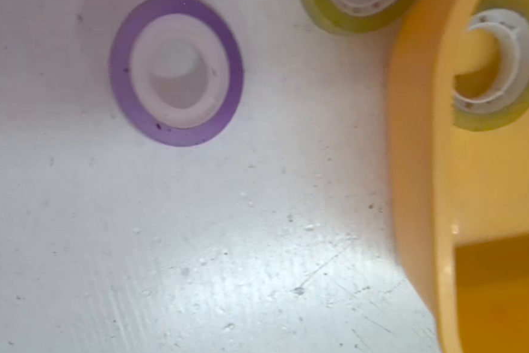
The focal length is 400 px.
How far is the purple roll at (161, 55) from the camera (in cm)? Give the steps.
Actual span: about 5.8 cm
Edges: (125, 19), (228, 122)
Span in pixels = sqrt((228 - 125)^2 + (122 - 19)^2) = 146 px
Depth = focal length * actual span / span in pixels = 400 * 5.8 / 146 = 15.9 cm
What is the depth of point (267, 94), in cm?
17.4
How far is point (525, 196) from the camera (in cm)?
18.4
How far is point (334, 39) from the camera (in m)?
0.168
